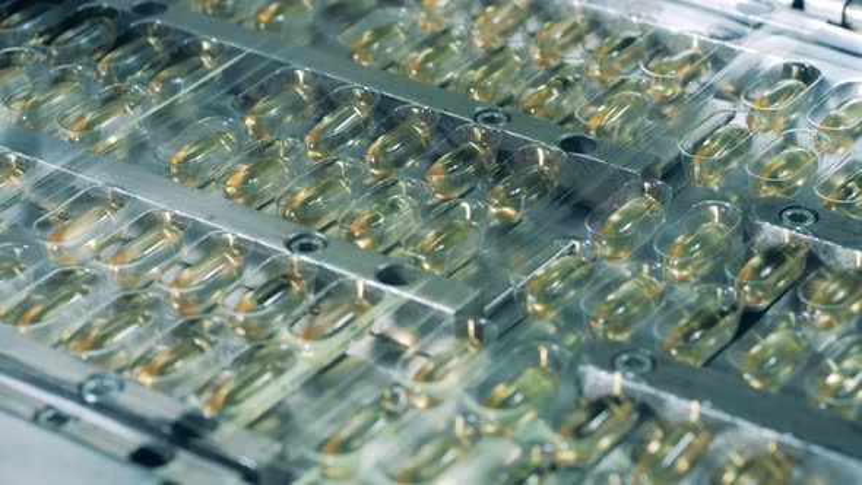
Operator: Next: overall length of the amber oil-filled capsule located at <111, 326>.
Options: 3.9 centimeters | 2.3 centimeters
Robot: 2.3 centimeters
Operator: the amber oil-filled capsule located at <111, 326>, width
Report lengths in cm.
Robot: 1.1 centimeters
